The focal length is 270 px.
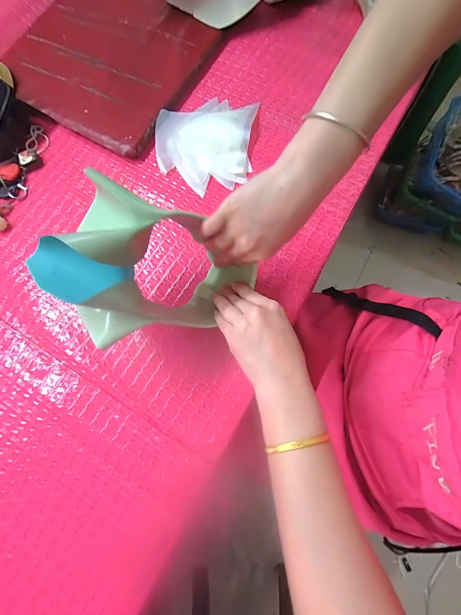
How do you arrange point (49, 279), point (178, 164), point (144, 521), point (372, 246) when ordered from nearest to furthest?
point (49, 279), point (144, 521), point (178, 164), point (372, 246)

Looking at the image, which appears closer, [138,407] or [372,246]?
[138,407]

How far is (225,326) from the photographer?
0.271m

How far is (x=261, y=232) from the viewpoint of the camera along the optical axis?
9.06 inches

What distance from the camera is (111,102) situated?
1.356ft

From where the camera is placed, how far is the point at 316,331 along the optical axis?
0.449 m

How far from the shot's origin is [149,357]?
0.328 metres

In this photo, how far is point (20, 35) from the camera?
0.460m

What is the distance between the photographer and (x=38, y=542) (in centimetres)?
28.7

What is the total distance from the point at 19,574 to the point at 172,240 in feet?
1.343

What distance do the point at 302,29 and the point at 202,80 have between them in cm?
19.3

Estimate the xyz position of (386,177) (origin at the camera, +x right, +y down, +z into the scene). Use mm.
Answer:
(677, -563, 1159)

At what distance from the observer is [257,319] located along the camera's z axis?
0.249 m

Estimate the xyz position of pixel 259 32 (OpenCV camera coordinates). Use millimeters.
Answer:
(49, -470, 456)

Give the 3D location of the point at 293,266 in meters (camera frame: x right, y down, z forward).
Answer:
(0.081, -0.053, 0.346)

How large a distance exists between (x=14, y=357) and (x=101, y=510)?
213 millimetres

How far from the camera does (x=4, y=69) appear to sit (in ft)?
1.389

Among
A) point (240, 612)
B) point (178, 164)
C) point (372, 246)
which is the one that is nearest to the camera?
point (178, 164)

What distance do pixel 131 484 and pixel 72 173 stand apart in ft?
1.441

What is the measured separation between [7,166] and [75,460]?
0.428 m

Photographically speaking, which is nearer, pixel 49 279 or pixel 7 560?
pixel 49 279

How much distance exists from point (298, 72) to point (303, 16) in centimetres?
12.0

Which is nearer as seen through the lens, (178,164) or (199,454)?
(199,454)
